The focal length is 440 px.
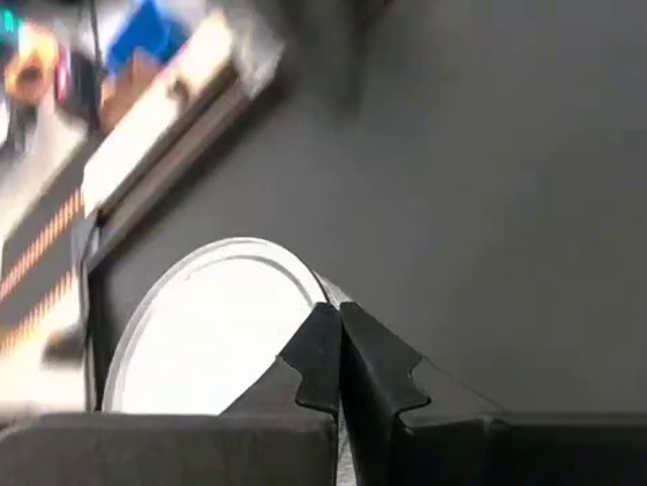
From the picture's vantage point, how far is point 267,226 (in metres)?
0.349

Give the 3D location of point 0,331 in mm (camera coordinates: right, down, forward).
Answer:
(-2163, 591, 2787)

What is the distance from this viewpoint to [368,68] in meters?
0.329

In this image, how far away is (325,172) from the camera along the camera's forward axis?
32.7 centimetres

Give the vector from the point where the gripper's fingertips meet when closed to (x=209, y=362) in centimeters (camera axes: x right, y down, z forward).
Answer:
(-4.0, 1.7, 2.5)

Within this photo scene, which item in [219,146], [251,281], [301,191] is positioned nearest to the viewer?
[251,281]

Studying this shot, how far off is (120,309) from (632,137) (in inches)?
17.35

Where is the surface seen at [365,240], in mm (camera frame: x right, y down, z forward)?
(27, -1, 290)

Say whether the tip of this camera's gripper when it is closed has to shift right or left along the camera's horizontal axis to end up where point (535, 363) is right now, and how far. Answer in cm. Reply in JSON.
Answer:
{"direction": "right", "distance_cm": 9.7}

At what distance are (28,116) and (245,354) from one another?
448.9 cm

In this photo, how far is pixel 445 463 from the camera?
4.6 centimetres

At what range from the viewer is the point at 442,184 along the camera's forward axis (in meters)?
0.268

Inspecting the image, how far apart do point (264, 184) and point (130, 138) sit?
0.259 metres

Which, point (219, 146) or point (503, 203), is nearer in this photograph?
point (503, 203)

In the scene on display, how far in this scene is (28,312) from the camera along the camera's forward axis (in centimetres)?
259.4

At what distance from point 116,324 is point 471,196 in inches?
14.46

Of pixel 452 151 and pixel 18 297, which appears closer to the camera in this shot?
pixel 452 151

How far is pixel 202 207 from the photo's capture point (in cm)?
40.5

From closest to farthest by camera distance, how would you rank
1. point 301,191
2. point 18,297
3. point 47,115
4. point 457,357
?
point 457,357, point 301,191, point 18,297, point 47,115

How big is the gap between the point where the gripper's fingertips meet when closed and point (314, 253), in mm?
204

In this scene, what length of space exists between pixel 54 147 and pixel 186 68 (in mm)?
3230

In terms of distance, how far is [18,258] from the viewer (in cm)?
296.3

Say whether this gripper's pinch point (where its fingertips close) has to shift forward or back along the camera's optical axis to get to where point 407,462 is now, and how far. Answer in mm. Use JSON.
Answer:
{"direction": "back", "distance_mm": 52}

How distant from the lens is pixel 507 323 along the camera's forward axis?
22.6 centimetres

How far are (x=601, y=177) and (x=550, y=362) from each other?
93 mm

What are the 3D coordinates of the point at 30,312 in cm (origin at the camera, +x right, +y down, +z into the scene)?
(-180.9, 42.8, 258.1)
